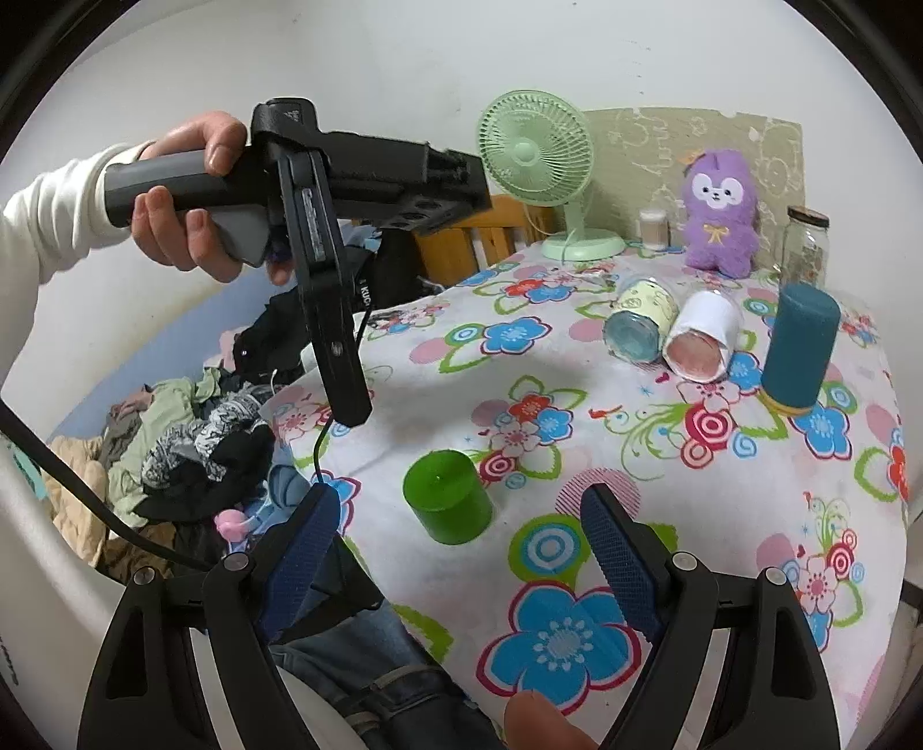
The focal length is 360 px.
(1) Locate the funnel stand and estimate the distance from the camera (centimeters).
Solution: not in view
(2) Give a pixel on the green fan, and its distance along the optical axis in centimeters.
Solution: <537, 150>, 45.6 cm
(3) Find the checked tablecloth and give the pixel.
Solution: not in view
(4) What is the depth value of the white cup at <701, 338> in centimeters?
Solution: 25.7
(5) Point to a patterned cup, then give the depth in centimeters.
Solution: <641, 326>, 29.7 cm
